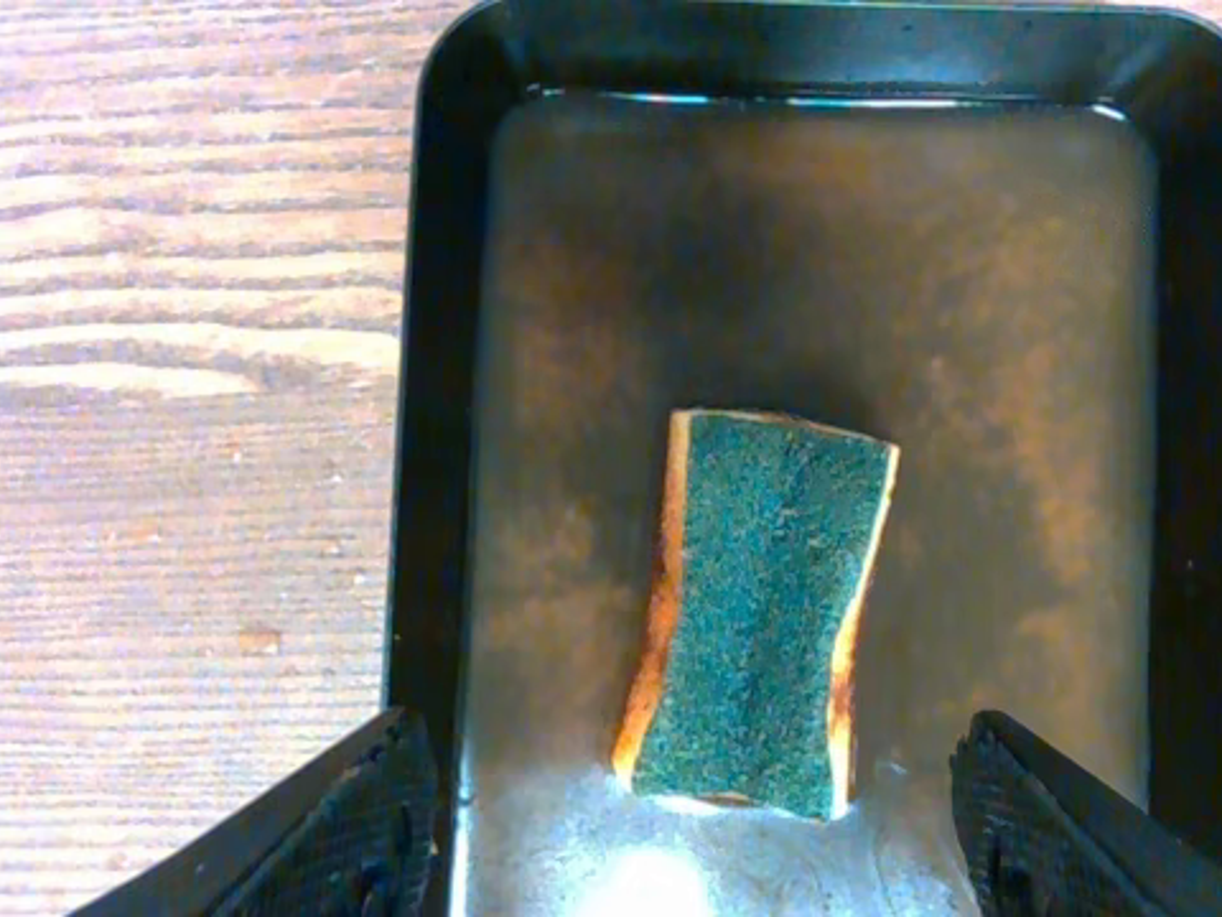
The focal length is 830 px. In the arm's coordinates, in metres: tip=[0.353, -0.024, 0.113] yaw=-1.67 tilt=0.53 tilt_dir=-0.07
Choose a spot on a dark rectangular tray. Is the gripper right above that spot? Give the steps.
Dark rectangular tray: pixel (1136, 62)
Spot straight below the gripper: (697, 641)
Gap right in the picture ≈ 0.102 m
Gap up in the picture ≈ 0.135 m
Picture right, in the arm's axes = (cos(yaw), sin(yaw)) = (cos(-1.67), sin(-1.67)) = (-0.099, -0.995)
Picture up, in the arm's axes = (-sin(yaw), cos(yaw)) = (0.995, -0.099)
Move = gap right × picture right + gap up × picture up = 0.102 × (-0.099, -0.995) + 0.135 × (0.995, -0.099) = (0.124, -0.115) m
Target = tip + move = (0.353, -0.024) + (0.124, -0.115) = (0.477, -0.139) m
Distance to move = √(0.124² + (-0.115)²) = 0.169 m
Lined up (within 0.02 m)? 0.169 ≥ 0.02, so no
